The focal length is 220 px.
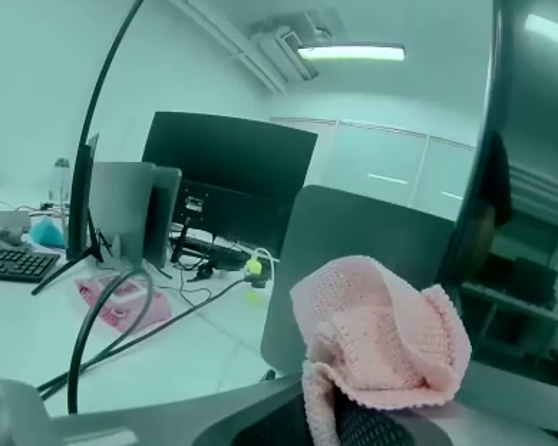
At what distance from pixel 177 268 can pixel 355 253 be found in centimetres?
52.4

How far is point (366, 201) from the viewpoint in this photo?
0.20m

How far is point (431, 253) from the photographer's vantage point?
15.8 cm

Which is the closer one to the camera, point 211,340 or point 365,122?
point 211,340

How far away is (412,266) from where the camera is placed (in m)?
0.17

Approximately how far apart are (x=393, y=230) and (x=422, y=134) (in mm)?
2685

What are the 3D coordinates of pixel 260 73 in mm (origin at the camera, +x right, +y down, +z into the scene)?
(-330, -2038, 2850)

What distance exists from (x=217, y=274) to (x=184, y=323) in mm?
249

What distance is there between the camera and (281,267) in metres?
0.25

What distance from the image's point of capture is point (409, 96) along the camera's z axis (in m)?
2.25

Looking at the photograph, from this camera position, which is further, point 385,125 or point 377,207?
point 385,125

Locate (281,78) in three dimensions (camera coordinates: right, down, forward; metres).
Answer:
(-0.044, -2.166, 3.109)

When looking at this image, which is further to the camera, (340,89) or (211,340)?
(340,89)

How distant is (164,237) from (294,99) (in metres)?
3.27

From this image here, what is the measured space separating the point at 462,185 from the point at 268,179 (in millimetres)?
2317

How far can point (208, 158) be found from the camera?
2.301 feet

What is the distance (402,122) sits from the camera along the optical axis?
227.8 centimetres

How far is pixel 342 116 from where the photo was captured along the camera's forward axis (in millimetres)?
2712

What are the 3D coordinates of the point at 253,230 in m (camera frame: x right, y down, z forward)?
(-0.076, 0.020, 0.657)

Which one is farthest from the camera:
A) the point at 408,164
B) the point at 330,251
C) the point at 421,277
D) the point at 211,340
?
the point at 408,164

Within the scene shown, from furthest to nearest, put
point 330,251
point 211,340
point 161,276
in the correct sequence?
point 161,276 > point 211,340 > point 330,251

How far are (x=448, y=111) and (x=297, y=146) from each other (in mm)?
2555

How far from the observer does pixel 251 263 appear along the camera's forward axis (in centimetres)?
53.7
